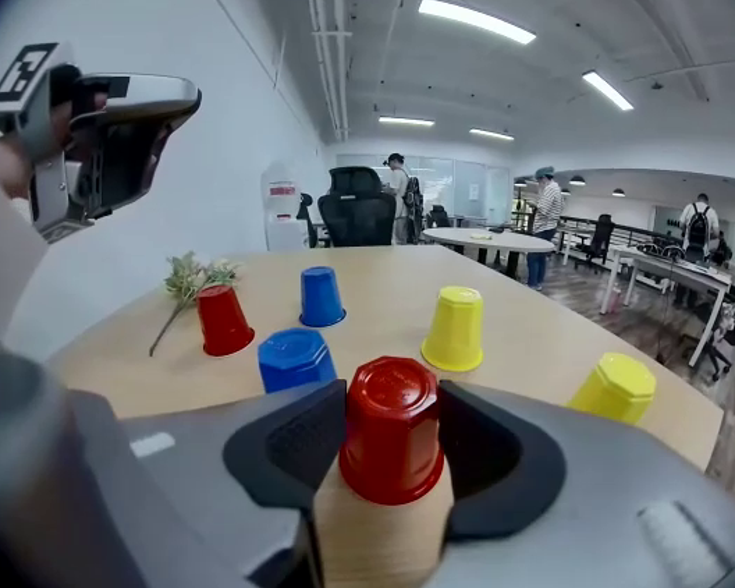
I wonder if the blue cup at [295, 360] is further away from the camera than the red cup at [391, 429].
Yep
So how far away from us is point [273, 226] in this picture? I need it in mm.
1575 mm or so.
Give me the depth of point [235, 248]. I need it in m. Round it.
It's roughly 1.18 m from the lens.
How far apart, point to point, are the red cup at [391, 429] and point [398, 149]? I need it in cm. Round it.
approx 565 cm
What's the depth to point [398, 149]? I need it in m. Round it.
Around 4.41 m.
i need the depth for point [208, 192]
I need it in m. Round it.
About 0.87 m.
